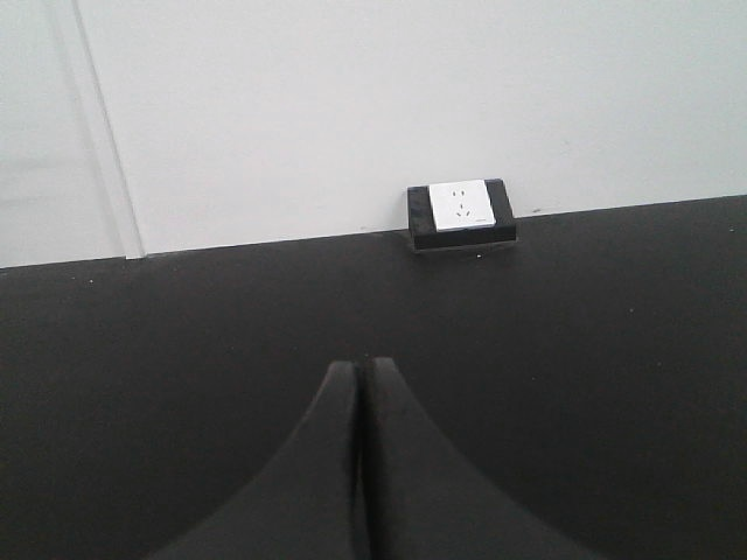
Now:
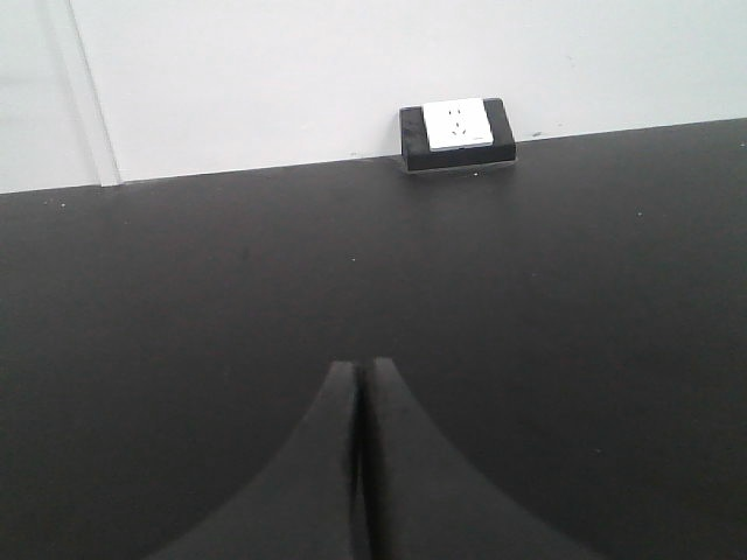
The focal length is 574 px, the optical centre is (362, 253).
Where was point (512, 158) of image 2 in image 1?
[513, 238]
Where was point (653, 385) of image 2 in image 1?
[635, 506]
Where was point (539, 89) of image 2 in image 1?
[539, 170]
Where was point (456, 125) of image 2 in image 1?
[461, 206]
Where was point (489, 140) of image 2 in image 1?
[491, 222]
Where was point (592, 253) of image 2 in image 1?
[585, 354]
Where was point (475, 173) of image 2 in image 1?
[478, 254]
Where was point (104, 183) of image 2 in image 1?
[129, 256]
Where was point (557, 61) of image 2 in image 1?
[555, 145]
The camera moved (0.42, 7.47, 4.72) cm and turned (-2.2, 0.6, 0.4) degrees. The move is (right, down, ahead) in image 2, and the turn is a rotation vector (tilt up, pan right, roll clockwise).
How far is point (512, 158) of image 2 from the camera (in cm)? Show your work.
In image 1: (513, 238)
Lens distortion: small
Corrected for the turn = (513, 238) rotated by (2.2, -0.6, -0.4) degrees = (507, 215)
Disparity in y = 215 − 158 = 57 px
Pixels from centre = 215 − 253 = -38 px
Depth = (focal length × move down − pixels from centre × move ahead) / disparity = (574 × 7.47 − (-38) × 4.72) / 57 = (4287.78 − (-179.36)) / 57 = 4467.14 / 57 = 78.4 cm
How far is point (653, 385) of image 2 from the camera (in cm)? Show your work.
In image 1: (635, 506)
Lens distortion: small
Corrected for the turn = (635, 506) rotated by (2.2, -0.6, -0.4) degrees = (625, 477)
Disparity in y = 477 − 385 = 92 px
Pixels from centre = 477 − 253 = 224 px
Depth = (focal length × move down − pixels from centre × move ahead) / disparity = (574 × 7.47 − 224 × 4.72) / 92 = (4287.78 − 1057.28) / 92 = 3230.5 / 92 = 35.1 cm
